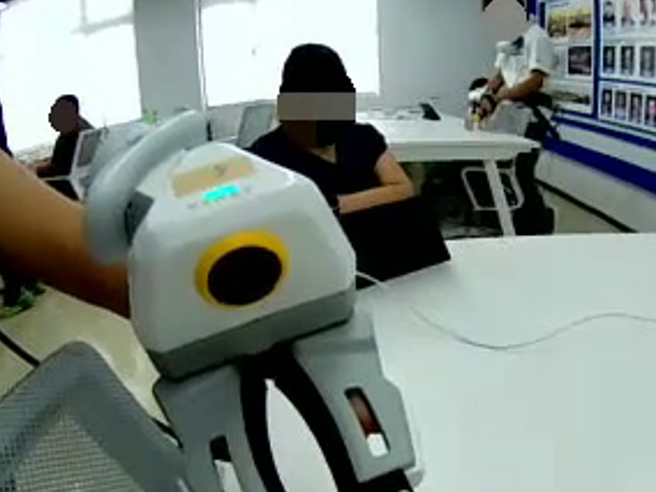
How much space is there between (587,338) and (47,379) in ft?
1.76

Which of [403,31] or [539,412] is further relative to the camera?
[403,31]

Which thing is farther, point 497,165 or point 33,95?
point 33,95

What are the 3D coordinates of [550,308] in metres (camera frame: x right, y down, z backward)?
(0.286, 0.074, -0.576)

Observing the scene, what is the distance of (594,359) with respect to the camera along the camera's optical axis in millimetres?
459

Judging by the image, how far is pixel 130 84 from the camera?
431.0 cm

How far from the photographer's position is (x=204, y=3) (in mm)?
4153

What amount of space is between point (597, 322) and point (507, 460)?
0.29 metres

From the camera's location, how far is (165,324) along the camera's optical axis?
0.471 ft

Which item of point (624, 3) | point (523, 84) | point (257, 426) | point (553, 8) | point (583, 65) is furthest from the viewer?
point (553, 8)

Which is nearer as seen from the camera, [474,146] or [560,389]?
[560,389]

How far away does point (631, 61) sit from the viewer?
2.75m

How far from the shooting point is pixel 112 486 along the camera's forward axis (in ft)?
0.91

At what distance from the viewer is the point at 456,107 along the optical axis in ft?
14.89

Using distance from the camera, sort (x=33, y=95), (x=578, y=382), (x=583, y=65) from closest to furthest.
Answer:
(x=578, y=382) < (x=583, y=65) < (x=33, y=95)

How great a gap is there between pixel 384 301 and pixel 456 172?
77.05 inches

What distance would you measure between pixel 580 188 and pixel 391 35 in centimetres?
223.1

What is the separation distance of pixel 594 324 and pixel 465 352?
0.601 ft

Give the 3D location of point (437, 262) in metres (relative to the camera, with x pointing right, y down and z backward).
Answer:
(0.170, 0.023, -0.746)

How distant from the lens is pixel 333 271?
0.510 feet

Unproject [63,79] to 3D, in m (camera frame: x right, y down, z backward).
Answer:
(-2.649, -1.767, -4.189)

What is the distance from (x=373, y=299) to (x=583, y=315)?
27.8 cm

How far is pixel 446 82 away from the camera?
4473 millimetres
